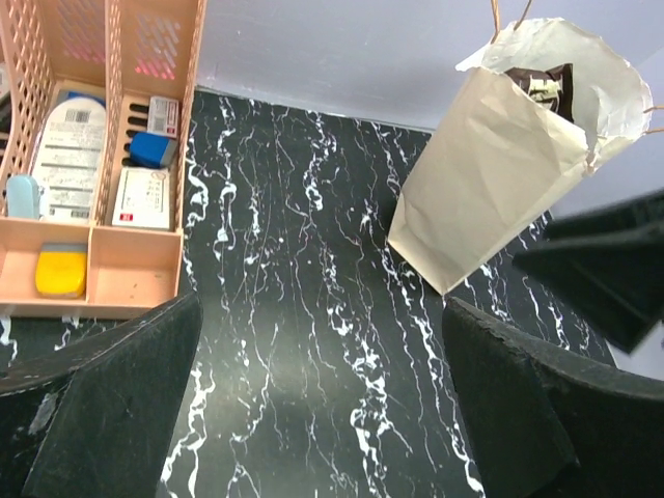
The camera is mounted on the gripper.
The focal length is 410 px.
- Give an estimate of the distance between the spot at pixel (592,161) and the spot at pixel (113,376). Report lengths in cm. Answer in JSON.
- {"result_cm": 52.7}
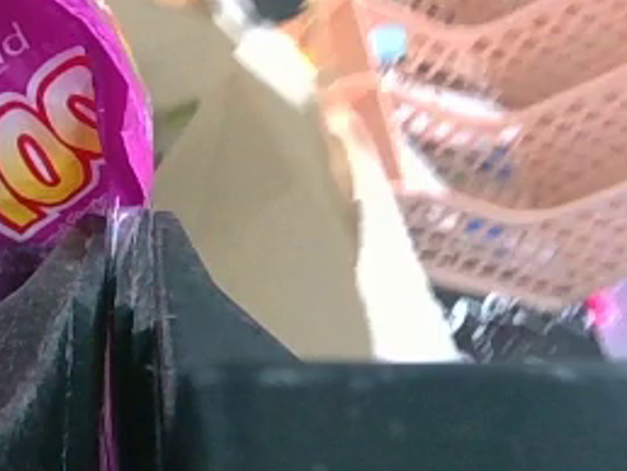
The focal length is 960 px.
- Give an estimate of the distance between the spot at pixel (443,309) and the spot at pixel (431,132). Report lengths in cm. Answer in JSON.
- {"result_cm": 12.6}
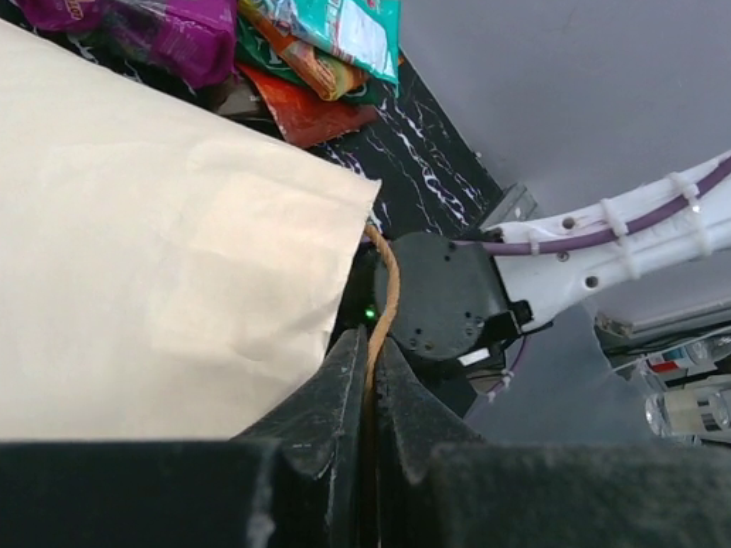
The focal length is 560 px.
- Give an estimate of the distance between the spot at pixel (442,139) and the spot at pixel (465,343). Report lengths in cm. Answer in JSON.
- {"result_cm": 51.6}
